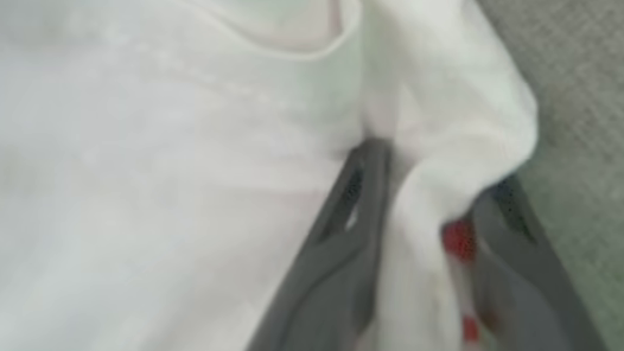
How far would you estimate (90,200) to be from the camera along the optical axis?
100 mm

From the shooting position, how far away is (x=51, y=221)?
0.100 meters

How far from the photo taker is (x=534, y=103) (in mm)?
83

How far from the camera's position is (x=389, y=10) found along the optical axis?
0.085 meters

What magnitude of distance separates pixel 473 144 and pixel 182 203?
47 millimetres

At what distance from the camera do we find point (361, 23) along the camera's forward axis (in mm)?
85

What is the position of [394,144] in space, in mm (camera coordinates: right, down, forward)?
(13, -5, 92)

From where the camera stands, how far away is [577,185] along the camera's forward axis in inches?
3.36

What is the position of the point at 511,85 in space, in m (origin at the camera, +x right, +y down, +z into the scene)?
(0.030, -0.013, 0.082)

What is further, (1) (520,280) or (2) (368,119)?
(2) (368,119)

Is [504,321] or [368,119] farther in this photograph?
[368,119]

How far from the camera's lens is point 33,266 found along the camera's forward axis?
0.328ft

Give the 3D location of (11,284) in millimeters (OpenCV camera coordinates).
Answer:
(-46, 16, 100)

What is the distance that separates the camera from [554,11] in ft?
0.270

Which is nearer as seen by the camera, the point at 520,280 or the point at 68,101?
the point at 520,280

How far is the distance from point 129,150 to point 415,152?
0.147 ft

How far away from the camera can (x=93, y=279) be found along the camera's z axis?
99mm

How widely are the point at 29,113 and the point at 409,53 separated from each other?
0.196ft

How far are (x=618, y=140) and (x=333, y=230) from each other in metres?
0.045

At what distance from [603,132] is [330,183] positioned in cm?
4.4
